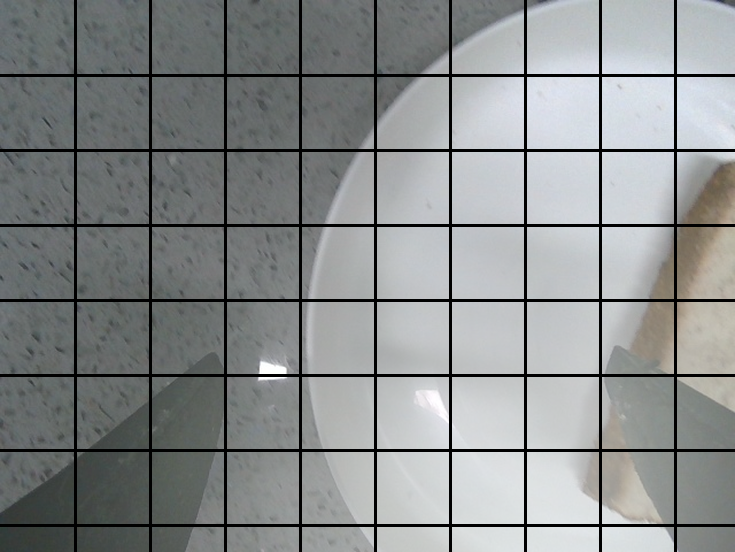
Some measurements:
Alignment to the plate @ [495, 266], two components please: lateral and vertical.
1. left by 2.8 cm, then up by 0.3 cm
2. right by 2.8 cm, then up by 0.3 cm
2
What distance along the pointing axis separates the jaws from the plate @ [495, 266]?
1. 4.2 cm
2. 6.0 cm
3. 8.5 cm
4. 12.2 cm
1
